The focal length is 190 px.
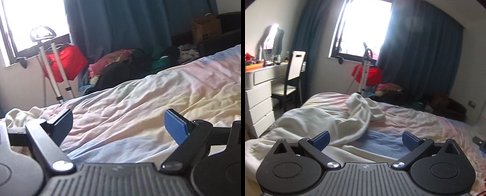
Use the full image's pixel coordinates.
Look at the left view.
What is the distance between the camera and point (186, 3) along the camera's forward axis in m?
1.58

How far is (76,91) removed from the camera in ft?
5.44

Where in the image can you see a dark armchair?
[233, 29]

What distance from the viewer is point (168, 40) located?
1659mm

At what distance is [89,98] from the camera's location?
2.547ft

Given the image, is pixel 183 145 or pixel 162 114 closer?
pixel 183 145

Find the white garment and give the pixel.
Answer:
[22, 116]

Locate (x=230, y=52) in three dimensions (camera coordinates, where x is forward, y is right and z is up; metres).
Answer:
(0.730, 0.505, 0.191)

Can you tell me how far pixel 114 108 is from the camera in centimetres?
63.0

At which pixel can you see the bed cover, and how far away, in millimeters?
(203, 92), 545 millimeters

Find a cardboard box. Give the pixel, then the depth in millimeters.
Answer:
[206, 26], 1395 millimeters

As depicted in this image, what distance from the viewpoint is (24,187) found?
0.154 feet

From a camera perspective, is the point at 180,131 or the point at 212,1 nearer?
the point at 180,131

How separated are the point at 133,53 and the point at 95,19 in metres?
0.47

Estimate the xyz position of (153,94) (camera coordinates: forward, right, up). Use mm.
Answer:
(637, 112, 10)

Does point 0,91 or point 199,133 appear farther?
point 0,91

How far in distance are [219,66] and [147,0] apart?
1219 mm

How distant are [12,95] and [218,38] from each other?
202.4cm

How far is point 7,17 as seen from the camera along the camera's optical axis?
167.1cm

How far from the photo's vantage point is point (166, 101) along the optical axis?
0.57 metres

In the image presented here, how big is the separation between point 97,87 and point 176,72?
0.72 meters
